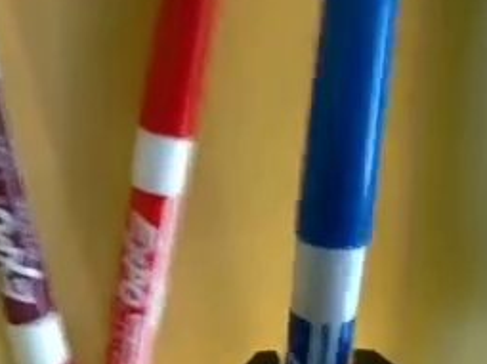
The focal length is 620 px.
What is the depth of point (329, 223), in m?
0.083
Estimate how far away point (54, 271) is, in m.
0.130
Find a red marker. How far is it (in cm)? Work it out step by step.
Location: (176, 23)
Edges: (131, 194), (180, 202)
Apparent span = √((180 - 131)² + (202 - 194)²) = 50 px
Actual span ≈ 1.0 cm
Distance from the camera = focal length × actual span / apparent span = 620 × 1.0 / 50 = 12.4 cm
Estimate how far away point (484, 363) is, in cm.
16.9
